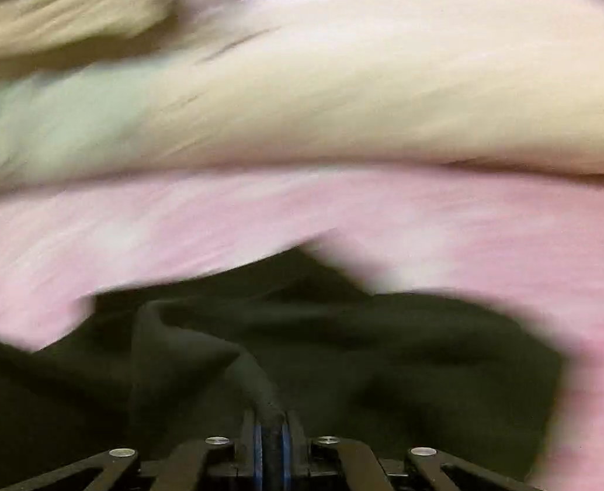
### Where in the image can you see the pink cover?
x=564, y=239

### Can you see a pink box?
No.

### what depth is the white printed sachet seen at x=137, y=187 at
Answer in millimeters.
Not found.

